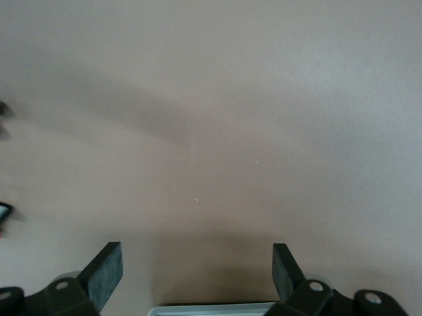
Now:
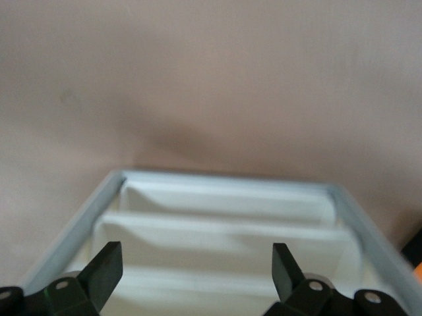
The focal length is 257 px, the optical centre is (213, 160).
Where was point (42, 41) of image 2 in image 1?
[96, 239]
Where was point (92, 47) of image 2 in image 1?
[135, 240]
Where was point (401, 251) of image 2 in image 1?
out of view
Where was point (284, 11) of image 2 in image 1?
[271, 217]
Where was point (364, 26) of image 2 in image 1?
[322, 222]
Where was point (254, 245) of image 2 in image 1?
out of view
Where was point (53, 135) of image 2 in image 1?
hidden
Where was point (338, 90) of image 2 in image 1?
[308, 253]
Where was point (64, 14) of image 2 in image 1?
[115, 224]
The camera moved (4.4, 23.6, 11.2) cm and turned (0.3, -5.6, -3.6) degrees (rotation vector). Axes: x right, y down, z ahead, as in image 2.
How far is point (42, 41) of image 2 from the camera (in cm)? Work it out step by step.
In image 1: (96, 239)
Lens distortion: small
Corrected for the turn = (96, 239) rotated by (-0.3, 5.6, 3.6) degrees = (120, 231)
Parallax in y = 231 − 41 = 190 px
Pixels from centre = 231 − 160 = 71 px
Depth = (focal length × move down − pixels from centre × move ahead) ÷ parallax = (257 × 23.6 − 71 × 11.2) ÷ 190 = (6065.2 − 795.2) ÷ 190 = 5270 ÷ 190 = 27.7 cm
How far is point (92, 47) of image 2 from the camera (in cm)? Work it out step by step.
In image 1: (135, 240)
Lens distortion: small
Corrected for the turn = (135, 240) rotated by (-0.3, 5.6, 3.6) degrees = (157, 235)
Parallax in y = 235 − 47 = 188 px
Pixels from centre = 235 − 160 = 75 px
Depth = (focal length × move down − pixels from centre × move ahead) ÷ parallax = (257 × 23.6 − 75 × 11.2) ÷ 188 = (6065.2 − 840) ÷ 188 = 5225.2 ÷ 188 = 27.8 cm
